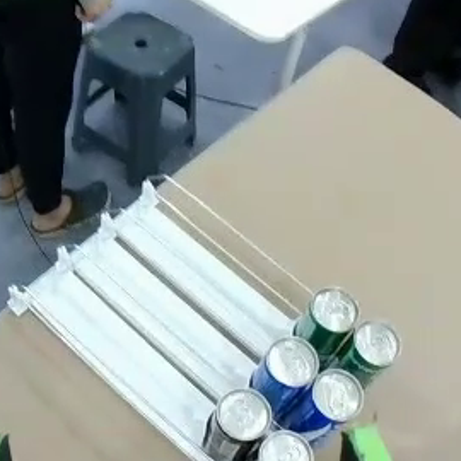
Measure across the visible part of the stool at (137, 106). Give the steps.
True size ~ 51.9 cm
Opposite edges: (127, 179), (150, 15)
Size in pixels = sqrt((150 - 127)**2 + (179 - 15)**2) = 166 px
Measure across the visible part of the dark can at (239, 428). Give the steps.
True size ~ 4.8 cm
Opposite edges: (215, 406), (253, 441)
Size in pixels = sqrt((253 - 215)**2 + (441 - 406)**2) = 52 px
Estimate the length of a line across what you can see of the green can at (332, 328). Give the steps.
True size ~ 5.1 cm
Opposite edges: (307, 309), (347, 339)
Size in pixels = sqrt((347 - 307)**2 + (339 - 309)**2) = 50 px
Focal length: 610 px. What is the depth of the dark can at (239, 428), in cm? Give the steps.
Depth = focal length * true size / size in pixels = 610 * 4.8 / 52 = 56.3 cm
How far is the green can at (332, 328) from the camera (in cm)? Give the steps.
Depth = focal length * true size / size in pixels = 610 * 5.1 / 50 = 62.2 cm
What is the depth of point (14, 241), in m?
1.79
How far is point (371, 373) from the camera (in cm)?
59.1
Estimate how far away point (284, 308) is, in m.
0.76
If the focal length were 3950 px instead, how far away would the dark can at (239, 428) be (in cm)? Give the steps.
Depth = focal length * true size / size in pixels = 3950 * 4.8 / 52 = 364.6 cm
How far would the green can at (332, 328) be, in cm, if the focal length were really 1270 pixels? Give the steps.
Depth = focal length * true size / size in pixels = 1270 * 5.1 / 50 = 129.5 cm
